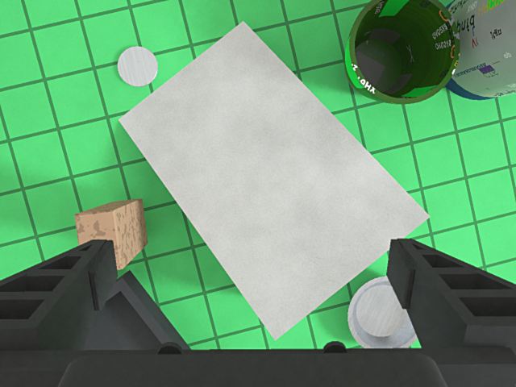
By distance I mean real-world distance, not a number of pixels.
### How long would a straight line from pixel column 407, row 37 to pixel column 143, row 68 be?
164 mm

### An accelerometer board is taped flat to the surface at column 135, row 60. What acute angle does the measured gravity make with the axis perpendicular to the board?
0 degrees

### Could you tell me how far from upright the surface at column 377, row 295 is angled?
90 degrees

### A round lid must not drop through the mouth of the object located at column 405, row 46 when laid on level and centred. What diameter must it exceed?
55 mm

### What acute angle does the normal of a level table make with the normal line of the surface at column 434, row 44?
79 degrees

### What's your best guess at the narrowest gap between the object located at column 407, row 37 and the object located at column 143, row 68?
115 mm

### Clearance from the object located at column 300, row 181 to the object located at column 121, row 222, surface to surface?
20 mm

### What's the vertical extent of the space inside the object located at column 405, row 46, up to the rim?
50 mm

